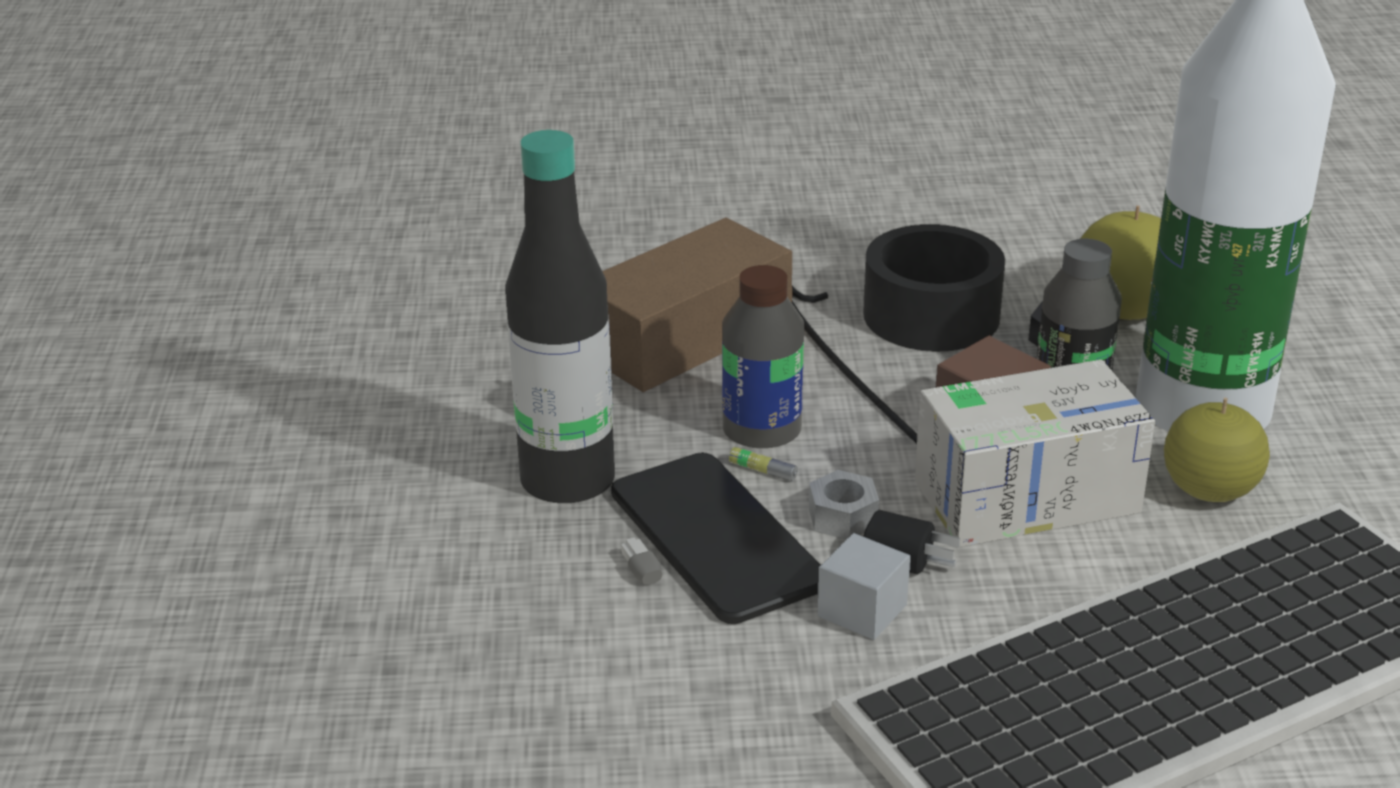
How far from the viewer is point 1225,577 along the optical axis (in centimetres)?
104.9

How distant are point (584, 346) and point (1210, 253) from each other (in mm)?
382

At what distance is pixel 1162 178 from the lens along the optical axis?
1500mm

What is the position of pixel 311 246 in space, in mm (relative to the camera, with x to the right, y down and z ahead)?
(-298, -113, 1420)

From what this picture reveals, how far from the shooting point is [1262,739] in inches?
37.37

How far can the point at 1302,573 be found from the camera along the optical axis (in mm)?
1051

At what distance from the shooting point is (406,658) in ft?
3.361

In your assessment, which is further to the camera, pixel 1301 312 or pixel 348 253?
pixel 348 253

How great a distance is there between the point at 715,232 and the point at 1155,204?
38.1cm

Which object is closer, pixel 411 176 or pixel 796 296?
pixel 796 296

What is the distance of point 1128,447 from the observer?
109.6 cm

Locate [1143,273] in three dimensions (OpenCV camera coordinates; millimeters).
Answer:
(304, -83, 1270)

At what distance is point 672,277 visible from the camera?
1.259 m

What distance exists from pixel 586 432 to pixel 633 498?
5.1 cm

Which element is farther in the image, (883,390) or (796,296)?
(796,296)

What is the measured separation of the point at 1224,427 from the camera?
3.626 feet

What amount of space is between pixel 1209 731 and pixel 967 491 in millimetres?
205
